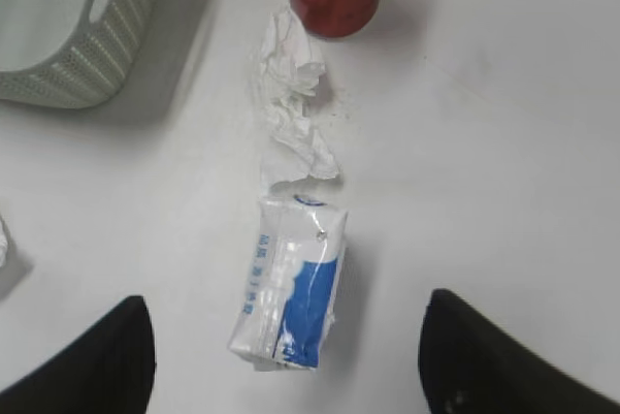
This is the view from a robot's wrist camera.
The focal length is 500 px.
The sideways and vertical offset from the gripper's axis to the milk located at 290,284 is 0.1 inches to the right and 1.1 inches down.
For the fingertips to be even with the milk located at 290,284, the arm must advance 2.7 inches.
